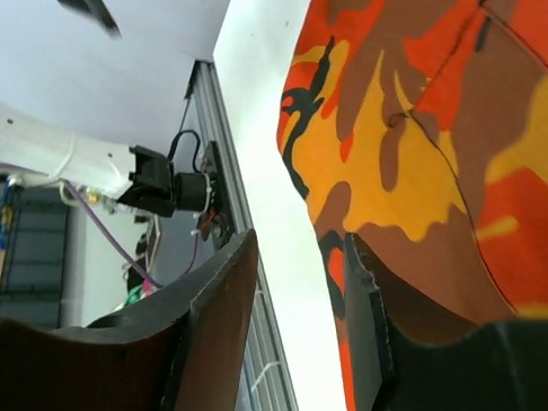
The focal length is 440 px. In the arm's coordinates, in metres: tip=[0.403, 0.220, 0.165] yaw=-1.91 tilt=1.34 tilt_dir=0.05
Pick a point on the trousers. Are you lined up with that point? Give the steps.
Trousers: pixel (465, 119)
Going straight down, the gripper lands at: (497, 257)
Gap right in the image ≈ -0.013 m
Gap up in the image ≈ 0.073 m
Image right, in the arm's axes = (cos(yaw), sin(yaw)) = (cos(-1.91), sin(-1.91)) = (-0.333, -0.943)
Image up, in the arm's axes = (-sin(yaw), cos(yaw)) = (0.943, -0.333)
Move = gap right * image right + gap up * image up = -0.013 * (-0.333, -0.943) + 0.073 * (0.943, -0.333) = (0.073, -0.012) m
Target = tip + move = (0.403, 0.220) + (0.073, -0.012) = (0.476, 0.208) m
Length of the move = sqrt(0.073^2 + (-0.012)^2) = 0.074 m
Lined up (within 0.02 m)? 0.074 >= 0.02, so no
